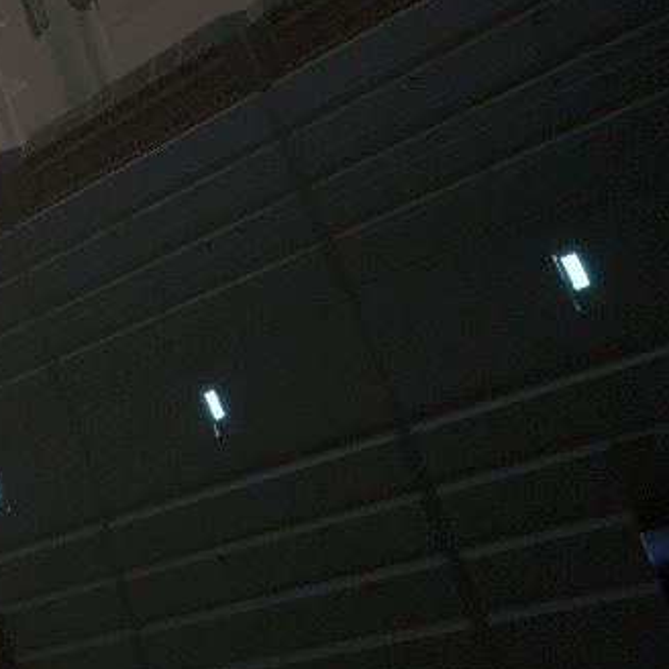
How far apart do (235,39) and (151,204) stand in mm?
3362

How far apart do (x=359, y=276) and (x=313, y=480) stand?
3372 millimetres

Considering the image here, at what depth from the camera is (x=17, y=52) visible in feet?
80.1

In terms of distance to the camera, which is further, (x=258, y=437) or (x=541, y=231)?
(x=258, y=437)

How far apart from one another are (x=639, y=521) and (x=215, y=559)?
7135mm

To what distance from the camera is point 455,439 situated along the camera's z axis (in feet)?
33.6

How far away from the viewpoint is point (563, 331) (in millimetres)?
9836

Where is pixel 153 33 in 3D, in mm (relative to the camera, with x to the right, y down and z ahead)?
(-6787, -11320, 22560)

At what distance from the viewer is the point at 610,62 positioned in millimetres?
9019

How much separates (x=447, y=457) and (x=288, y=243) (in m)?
4.08

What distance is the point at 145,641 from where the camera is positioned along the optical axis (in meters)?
12.2

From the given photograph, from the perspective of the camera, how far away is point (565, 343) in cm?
985

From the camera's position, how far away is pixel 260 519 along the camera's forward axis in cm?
1132

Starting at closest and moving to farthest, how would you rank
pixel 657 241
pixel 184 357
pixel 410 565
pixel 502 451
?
pixel 657 241 < pixel 502 451 < pixel 410 565 < pixel 184 357

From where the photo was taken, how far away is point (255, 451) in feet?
37.6

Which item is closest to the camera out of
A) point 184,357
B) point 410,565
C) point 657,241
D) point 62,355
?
point 657,241

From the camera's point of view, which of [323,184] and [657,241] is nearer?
[657,241]

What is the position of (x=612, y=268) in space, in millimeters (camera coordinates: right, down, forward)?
(3826, -1006, 9557)

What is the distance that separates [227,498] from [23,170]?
7728 mm

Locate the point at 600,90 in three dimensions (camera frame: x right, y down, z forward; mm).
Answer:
(3652, -3429, 9102)

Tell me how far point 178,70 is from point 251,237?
144 inches

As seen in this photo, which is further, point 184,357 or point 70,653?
point 70,653

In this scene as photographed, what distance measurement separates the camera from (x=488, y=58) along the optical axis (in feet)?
31.0
